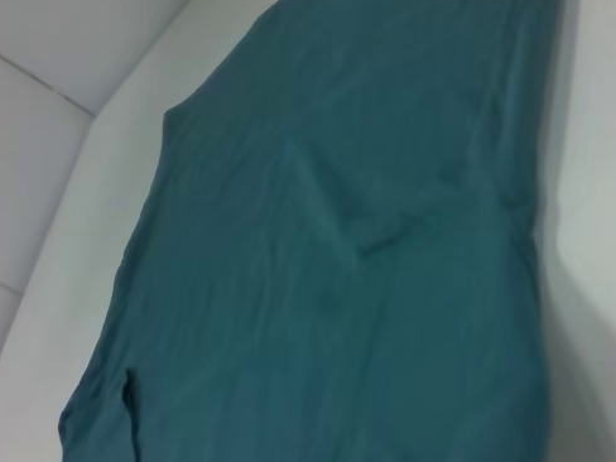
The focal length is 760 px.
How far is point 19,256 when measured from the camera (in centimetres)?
119.3

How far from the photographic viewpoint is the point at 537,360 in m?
0.284

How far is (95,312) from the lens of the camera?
800 mm

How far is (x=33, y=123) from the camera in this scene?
1313 millimetres

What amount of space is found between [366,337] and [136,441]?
243 millimetres

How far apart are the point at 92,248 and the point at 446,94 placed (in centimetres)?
63.1

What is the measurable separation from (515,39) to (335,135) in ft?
0.493

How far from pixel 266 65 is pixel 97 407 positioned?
343mm

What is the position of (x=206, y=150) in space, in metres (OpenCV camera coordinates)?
(-0.099, -0.078, 0.750)

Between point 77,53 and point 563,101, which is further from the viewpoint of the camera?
point 77,53

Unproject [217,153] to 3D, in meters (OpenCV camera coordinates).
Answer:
(-0.084, -0.073, 0.718)

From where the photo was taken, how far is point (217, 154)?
0.716 meters

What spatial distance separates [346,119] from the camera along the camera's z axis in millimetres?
519

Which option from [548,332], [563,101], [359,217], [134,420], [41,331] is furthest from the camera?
[41,331]

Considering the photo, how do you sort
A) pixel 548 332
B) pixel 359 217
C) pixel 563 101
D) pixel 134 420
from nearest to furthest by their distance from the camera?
pixel 548 332, pixel 563 101, pixel 359 217, pixel 134 420

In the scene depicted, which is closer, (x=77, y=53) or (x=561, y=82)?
(x=561, y=82)

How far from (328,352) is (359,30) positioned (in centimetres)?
28.2

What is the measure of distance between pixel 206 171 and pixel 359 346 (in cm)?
38.9

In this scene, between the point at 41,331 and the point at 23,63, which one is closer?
the point at 41,331

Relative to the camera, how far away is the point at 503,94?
1.272 ft

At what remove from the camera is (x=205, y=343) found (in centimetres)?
52.2

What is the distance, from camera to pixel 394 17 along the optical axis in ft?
1.755

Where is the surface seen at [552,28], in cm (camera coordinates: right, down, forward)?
(12.0, -10.0, 38.5)
